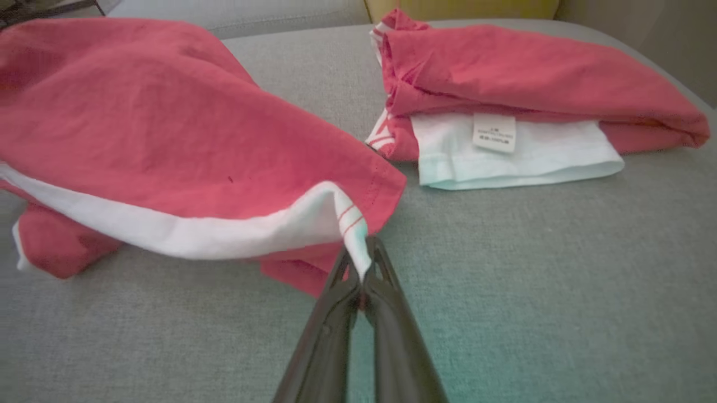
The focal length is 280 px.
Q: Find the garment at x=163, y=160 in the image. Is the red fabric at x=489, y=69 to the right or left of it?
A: Right
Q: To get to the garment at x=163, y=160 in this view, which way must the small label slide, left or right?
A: Left
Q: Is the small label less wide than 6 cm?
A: Yep
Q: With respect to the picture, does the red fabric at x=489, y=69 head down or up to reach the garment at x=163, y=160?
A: Down
